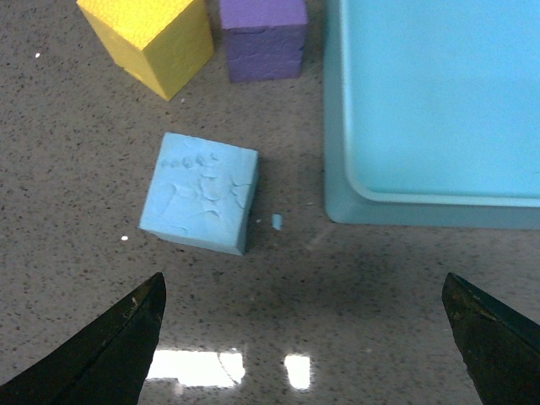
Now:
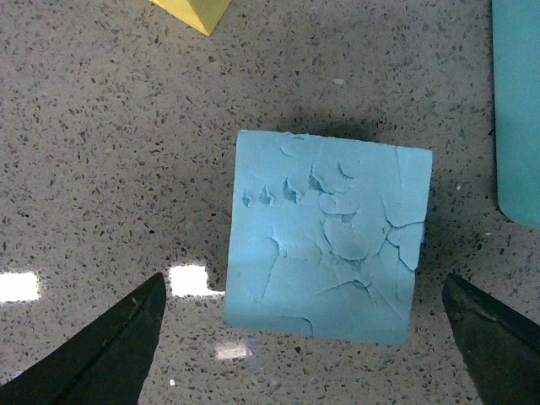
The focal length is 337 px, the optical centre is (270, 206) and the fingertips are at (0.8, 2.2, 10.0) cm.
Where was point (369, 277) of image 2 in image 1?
[220, 209]
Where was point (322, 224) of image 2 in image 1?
[199, 180]
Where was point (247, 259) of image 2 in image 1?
[158, 193]
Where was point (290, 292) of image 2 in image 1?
[178, 213]
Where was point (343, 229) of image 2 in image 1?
[210, 184]
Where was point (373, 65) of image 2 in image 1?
[259, 127]
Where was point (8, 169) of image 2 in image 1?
[23, 159]
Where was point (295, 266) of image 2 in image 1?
[183, 200]
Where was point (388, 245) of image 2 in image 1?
[231, 194]
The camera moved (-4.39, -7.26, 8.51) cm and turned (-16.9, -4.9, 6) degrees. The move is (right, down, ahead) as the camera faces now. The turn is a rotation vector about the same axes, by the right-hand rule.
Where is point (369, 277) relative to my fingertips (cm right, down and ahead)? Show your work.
Match in image 1: (220, 209)
Lens distortion: small
Without the rotation = (220, 209) rotated by (16.9, 4.9, -6) degrees = (243, 111)
Parallax in y = 111 − 277 = -166 px
Pixels from centre = 111 − 206 = -95 px
Depth = (focal length × move down − pixels from centre × move ahead) / parallax = (337 × (-7.26) − (-95) × 8.51) / (-166) = (-2446.62 − (-808.45)) / (-166) = -1638.17 / (-166) = 9.9 cm
Right of the camera = (x − centre x) × depth / focal length = (369 − 270) × 9.9 / 337 = 2.9 cm
Down from the camera = (y − centre y) × depth / focal length = (277 − 206) × 9.9 / 337 = 2.1 cm
From the fingertips = (right, down, depth) − fingertips = (2.9, 2.1, 9.9) − (0.8, 2.2, 10.0) = (2.1, -0.1, -0.1) cm
Between the fingers? maybe
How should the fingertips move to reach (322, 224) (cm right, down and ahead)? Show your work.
Match in image 1: (199, 180)
Lens distortion: small
Without the rotation = (199, 180) rotated by (16.9, 4.9, -6) degrees = (217, 83)
Parallax in y = 83 − 224 = -141 px
Pixels from centre = 83 − 206 = -123 px
Depth = (focal length × move down − pixels from centre × move ahead) / parallax = (337 × (-7.26) − (-123) × 8.51) / (-141) = (-2446.62 − (-1046.73)) / (-141) = -1399.89 / (-141) = 9.9 cm
Right of the camera = (x − centre x) × depth / focal length = (322 − 270) × 9.9 / 337 = 1.5 cm
Down from the camera = (y − centre y) × depth / focal length = (224 − 206) × 9.9 / 337 = 0.5 cm
From the fingertips = (right, down, depth) − fingertips = (1.5, 0.5, 9.9) − (0.8, 2.2, 10.0) = (0.7, -1.7, -0.1) cm
Between the fingers? maybe
